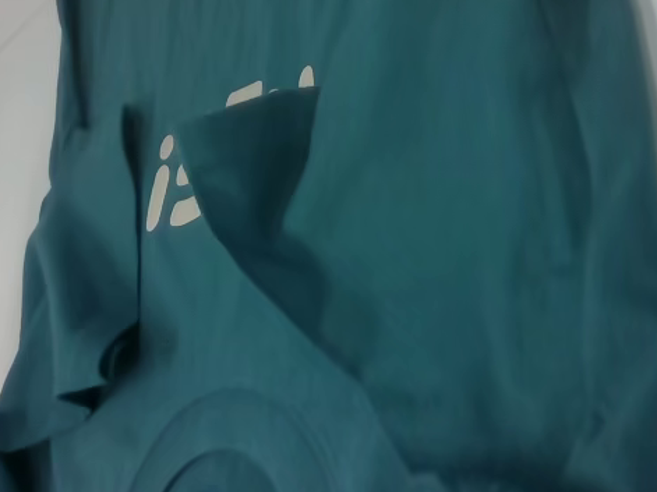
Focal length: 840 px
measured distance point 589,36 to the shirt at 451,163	56 millimetres.
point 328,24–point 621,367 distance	193 millimetres.
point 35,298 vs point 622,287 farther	Point 35,298.
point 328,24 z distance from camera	347 millimetres.
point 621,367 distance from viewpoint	218 millimetres.
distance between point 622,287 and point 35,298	378 millimetres.
